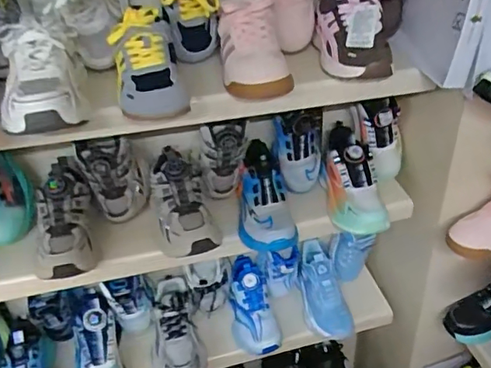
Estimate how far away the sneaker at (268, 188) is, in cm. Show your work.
Edge pixels: (250, 141), (281, 250)
Actual size across the line of sight ~ 20.5 cm
Size in pixels = sqrt((281 - 250)**2 + (250 - 141)**2) = 113 px
Focal length ~ 510 px
Depth = focal length * actual size / size in pixels = 510 * 20.5 / 113 = 92.5 cm
